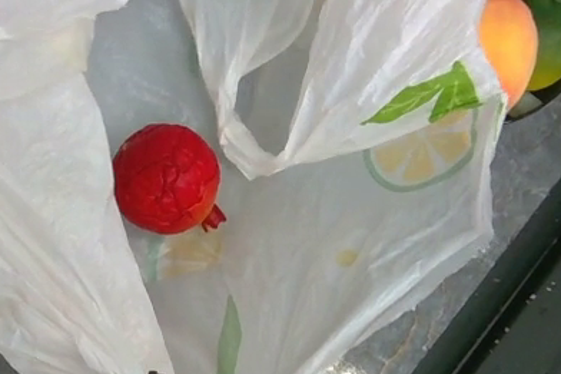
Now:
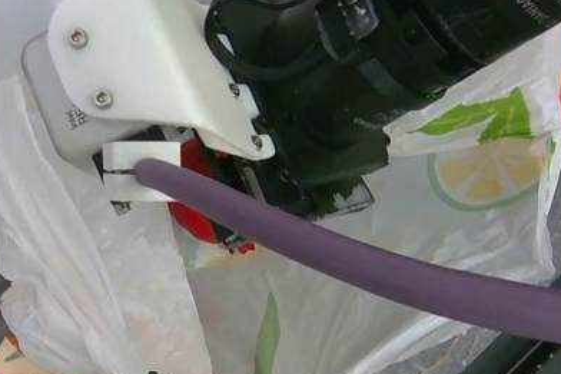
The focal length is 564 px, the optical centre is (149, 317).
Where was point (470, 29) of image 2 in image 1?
moved
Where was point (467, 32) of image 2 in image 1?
moved
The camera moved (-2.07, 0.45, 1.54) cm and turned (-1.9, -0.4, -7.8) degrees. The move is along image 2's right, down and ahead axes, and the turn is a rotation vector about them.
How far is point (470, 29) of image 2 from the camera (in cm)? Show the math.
Match in image 1: it moved, so can't triangulate
Depth by eye: about 15.7 cm
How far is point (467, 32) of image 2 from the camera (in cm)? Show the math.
Match in image 1: it moved, so can't triangulate
Depth by eye: about 15.8 cm
